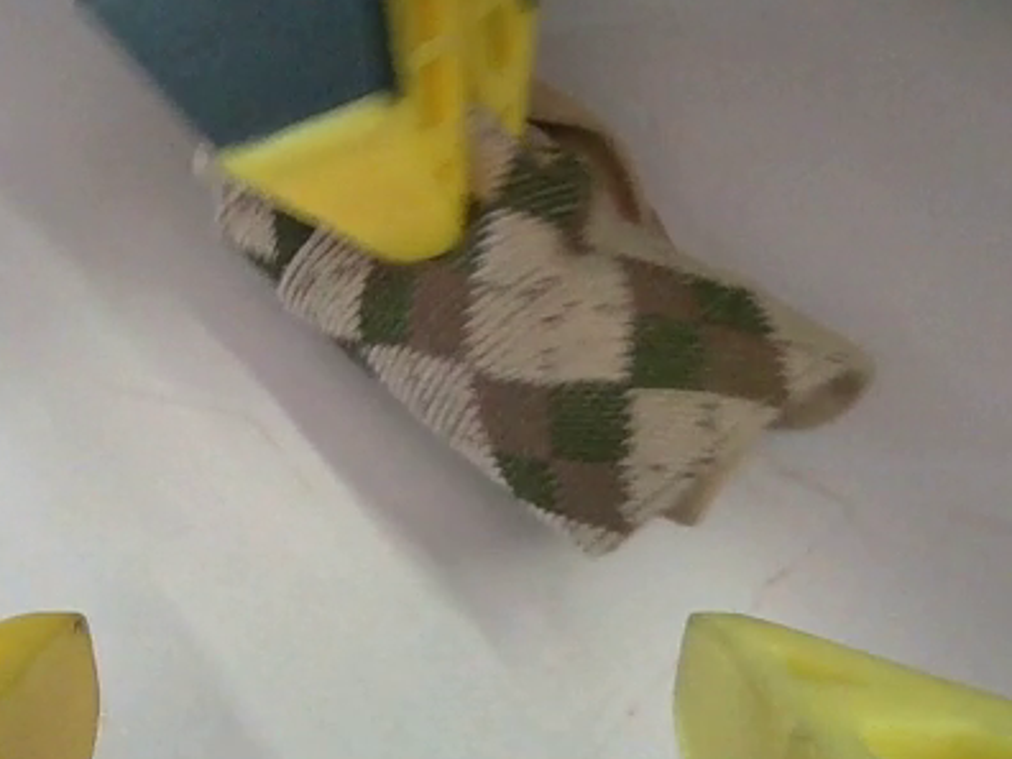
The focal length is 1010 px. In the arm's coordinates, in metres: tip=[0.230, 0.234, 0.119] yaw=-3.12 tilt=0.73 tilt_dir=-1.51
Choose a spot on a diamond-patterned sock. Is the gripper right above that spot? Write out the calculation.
Diamond-patterned sock: pixel (583, 371)
Spot straight below the gripper: (403, 618)
Error right in the image: about 0.030 m
Error up in the image: about 0.039 m
Image right, in the arm's axes = (cos(yaw), sin(yaw)) = (cos(-3.12), sin(-3.12)) = (-1.000, -0.022)
Image up, in the arm's axes = (-sin(yaw), cos(yaw)) = (0.022, -1.000)
Move = error right * image right + error up * image up = 0.030 * (-1.000, -0.022) + 0.039 * (0.022, -1.000) = (-0.029, -0.040) m
Target = tip + move = (0.230, 0.234) + (-0.029, -0.040) = (0.201, 0.194) m
Length of the move = sqrt((-0.029)^2 + (-0.040)^2) = 0.049 m
Lined up (within 0.02 m)? 0.049 >= 0.02, so no
